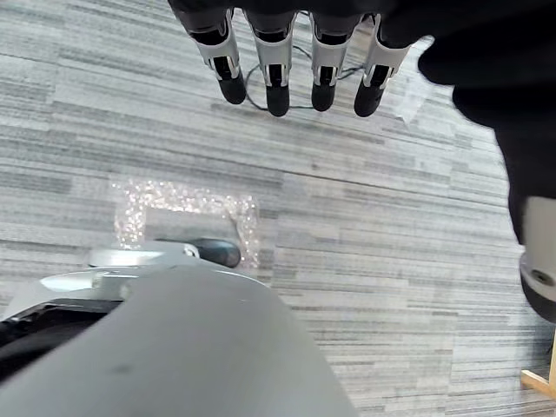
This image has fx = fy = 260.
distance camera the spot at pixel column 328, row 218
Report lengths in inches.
About 24.9 in.

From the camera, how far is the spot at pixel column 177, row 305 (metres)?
About 0.127 m.

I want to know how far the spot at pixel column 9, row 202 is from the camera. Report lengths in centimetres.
About 47.7 cm.

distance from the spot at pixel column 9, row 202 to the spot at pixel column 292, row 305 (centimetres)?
About 58.7 cm.

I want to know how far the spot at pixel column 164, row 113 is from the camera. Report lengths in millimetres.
About 547 mm.

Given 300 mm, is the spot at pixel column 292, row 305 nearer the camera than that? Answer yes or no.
No.

